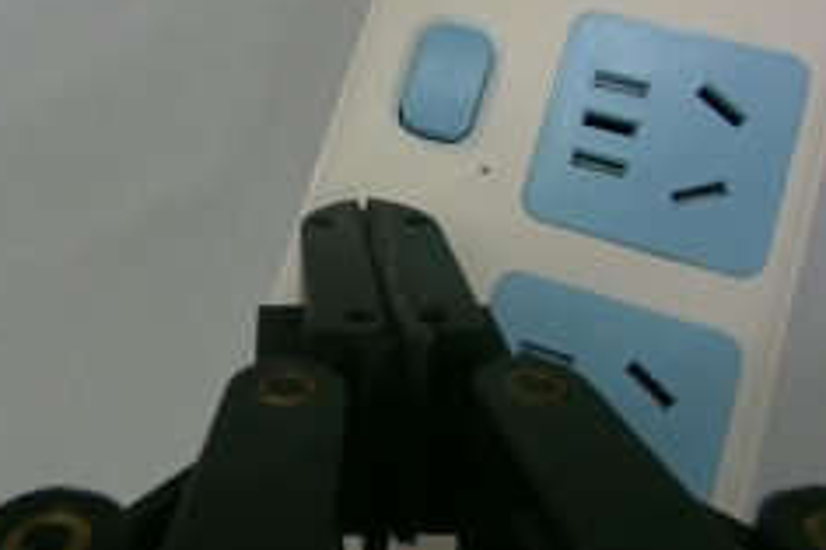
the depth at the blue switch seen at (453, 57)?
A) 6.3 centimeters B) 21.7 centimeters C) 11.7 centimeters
C) 11.7 centimeters
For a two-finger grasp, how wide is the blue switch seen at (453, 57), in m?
0.012 meters
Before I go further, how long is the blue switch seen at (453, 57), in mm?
19 millimeters
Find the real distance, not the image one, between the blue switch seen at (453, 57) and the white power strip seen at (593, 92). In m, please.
0.021 meters
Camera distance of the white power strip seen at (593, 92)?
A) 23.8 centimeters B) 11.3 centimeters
B) 11.3 centimeters
